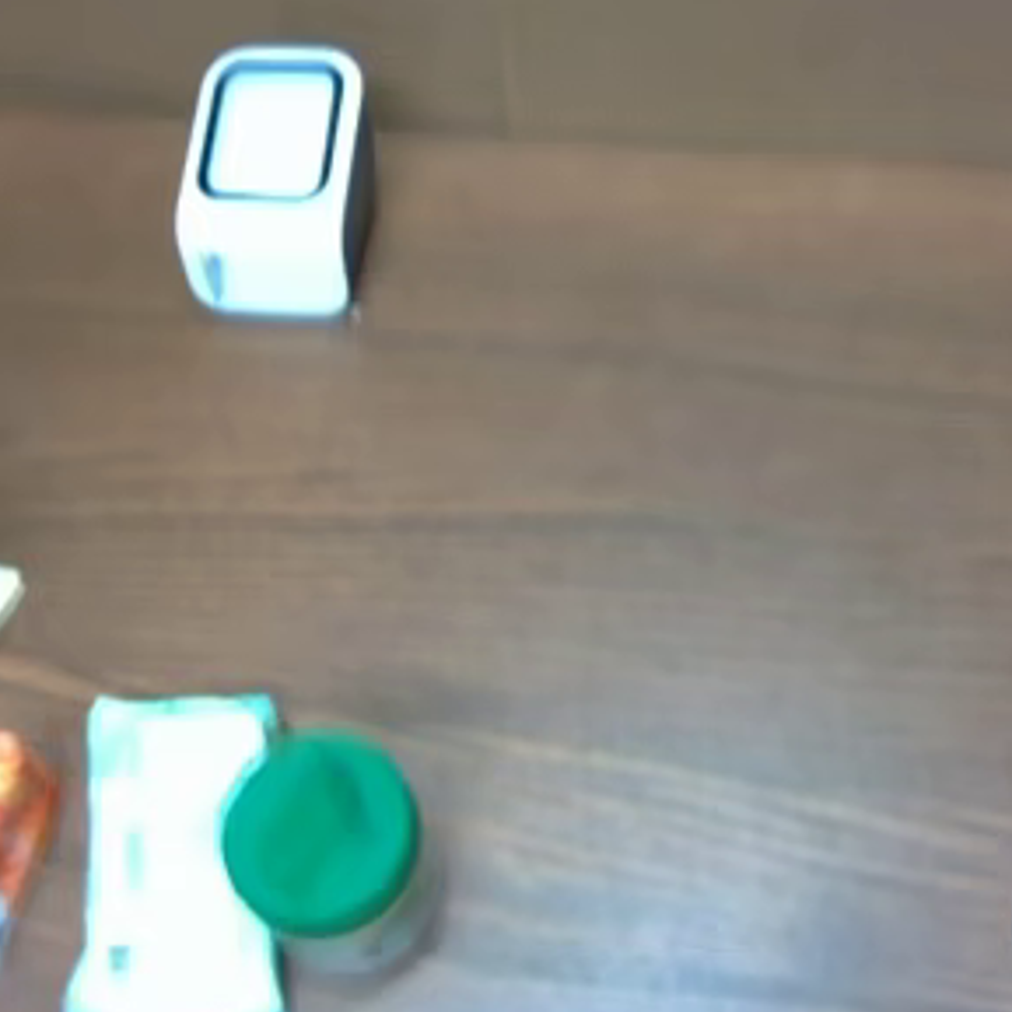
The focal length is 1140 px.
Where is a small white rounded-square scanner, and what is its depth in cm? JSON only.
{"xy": [278, 173], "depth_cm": 58.0}
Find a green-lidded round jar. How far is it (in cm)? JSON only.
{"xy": [327, 856], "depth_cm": 37.3}
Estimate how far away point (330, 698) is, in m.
0.49
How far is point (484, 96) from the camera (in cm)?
66.5
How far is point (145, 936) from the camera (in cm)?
42.2
